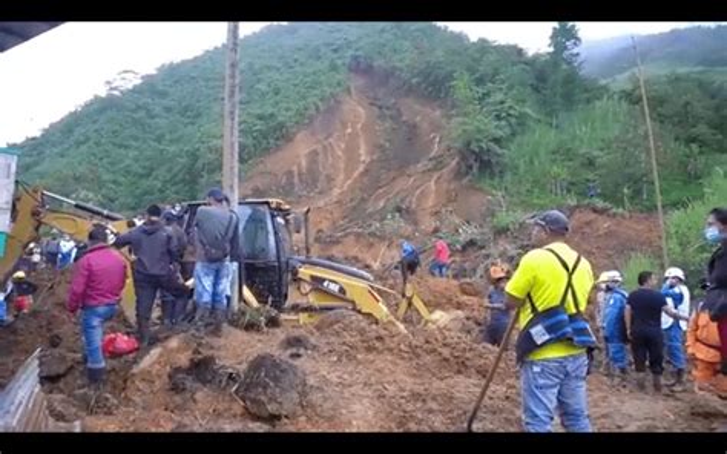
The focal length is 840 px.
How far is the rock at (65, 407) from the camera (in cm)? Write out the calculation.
Edges: (48, 407), (78, 407)
Physical size ≈ 25.8 cm
Size in the image = 78 - 48 = 30 px
Depth = focal length * physical size / size in the image = 840 * 25.8 / 30 = 722.4 cm
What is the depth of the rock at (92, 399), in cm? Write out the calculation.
Edges: (73, 396), (117, 401)
Physical size ≈ 39.4 cm
Size in the image = sqrt((117 - 73)^2 + (401 - 396)^2) = 44 px
Depth = focal length * physical size / size in the image = 840 * 39.4 / 44 = 752.2 cm
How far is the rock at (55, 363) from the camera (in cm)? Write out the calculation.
Edges: (39, 364), (75, 364)
Physical size ≈ 35.7 cm
Size in the image = 75 - 39 = 36 px
Depth = focal length * physical size / size in the image = 840 * 35.7 / 36 = 833.0 cm
